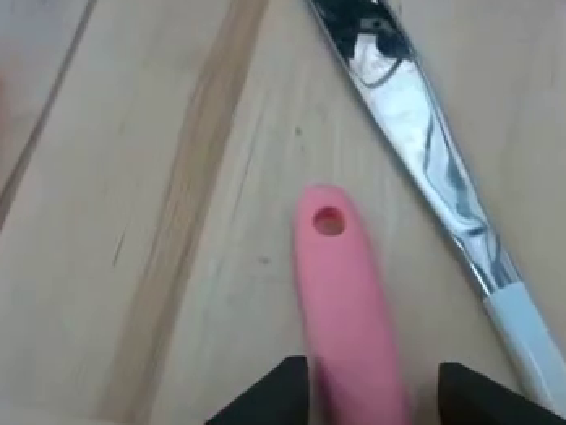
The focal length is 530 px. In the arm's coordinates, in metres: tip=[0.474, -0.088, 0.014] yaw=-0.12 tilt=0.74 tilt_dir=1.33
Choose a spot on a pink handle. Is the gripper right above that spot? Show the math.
Pink handle: at (354, 383)
Where the gripper would land: (374, 382)
Error right in the image ≈ -0.006 m
Error up in the image ≈ -0.003 m
Image right, in the arm's axes = (cos(yaw), sin(yaw)) = (cos(-0.12), sin(-0.12)) = (0.993, -0.120)
Image up, in the arm's axes = (-sin(yaw), cos(yaw)) = (0.120, 0.993)
Move = error right · image right + error up · image up = -0.006 · (0.993, -0.120) + (-0.003) · (0.120, 0.993) = (-0.006, -0.002) m
Target = tip + move = (0.474, -0.088) + (-0.006, -0.002) = (0.468, -0.090) m
Distance to move = √((-0.006)² + (-0.002)²) = 0.006 m
Lined up (within 0.02 m)? 0.006 < 0.02, so yes
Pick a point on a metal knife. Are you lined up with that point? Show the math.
Metal knife: at (427, 156)
Where the gripper would land: (374, 382)
Error right in the image ≈ 0.011 m
Error up in the image ≈ 0.050 m
Image right, in the arm's axes = (cos(yaw), sin(yaw)) = (cos(-0.12), sin(-0.12)) = (0.993, -0.120)
Image up, in the arm's axes = (-sin(yaw), cos(yaw)) = (0.120, 0.993)
Move = error right · image right + error up · image up = 0.011 · (0.993, -0.120) + 0.050 · (0.120, 0.993) = (0.017, 0.048) m
Target = tip + move = (0.474, -0.088) + (0.017, 0.048) = (0.491, -0.040) m
Distance to move = √(0.017² + 0.048²) = 0.051 m
Lined up (within 0.02 m)? 0.051 ≥ 0.02, so no
